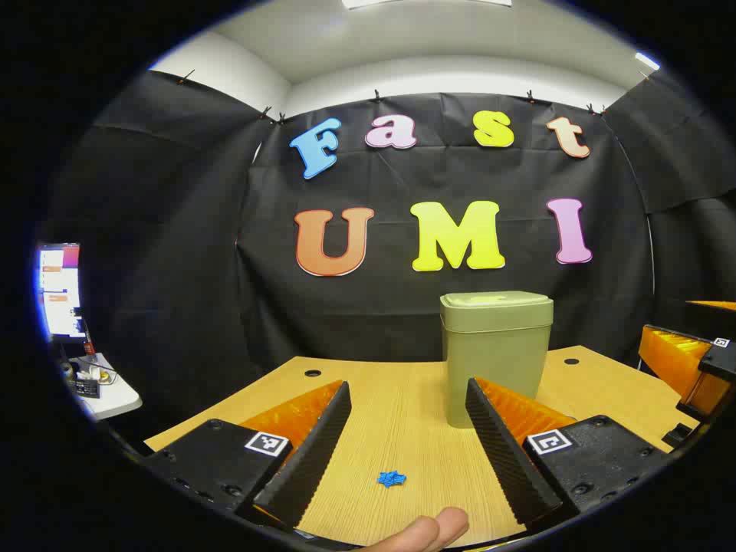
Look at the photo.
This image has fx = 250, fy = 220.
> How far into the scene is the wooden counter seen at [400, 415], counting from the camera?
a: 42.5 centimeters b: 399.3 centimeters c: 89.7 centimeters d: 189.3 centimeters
a
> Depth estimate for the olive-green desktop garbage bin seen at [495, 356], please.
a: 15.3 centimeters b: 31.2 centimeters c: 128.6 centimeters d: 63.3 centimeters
b
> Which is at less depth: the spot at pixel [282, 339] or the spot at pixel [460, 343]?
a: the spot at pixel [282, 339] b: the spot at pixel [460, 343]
b
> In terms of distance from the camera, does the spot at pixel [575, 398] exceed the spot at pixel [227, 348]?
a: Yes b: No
b
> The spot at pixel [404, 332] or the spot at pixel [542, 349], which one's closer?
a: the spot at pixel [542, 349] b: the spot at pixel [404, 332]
a
